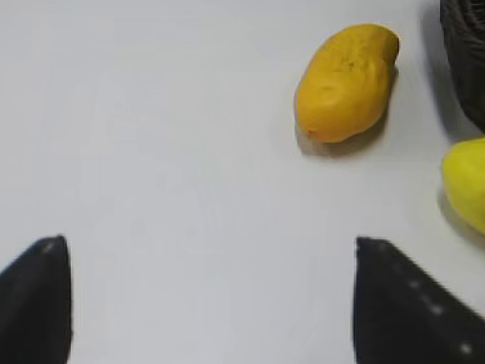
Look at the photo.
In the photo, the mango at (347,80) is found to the right of the gripper.
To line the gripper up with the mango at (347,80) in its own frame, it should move 10.2 centimeters to the right and 6.6 centimeters down.
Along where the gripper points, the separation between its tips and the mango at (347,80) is 32.4 centimeters.
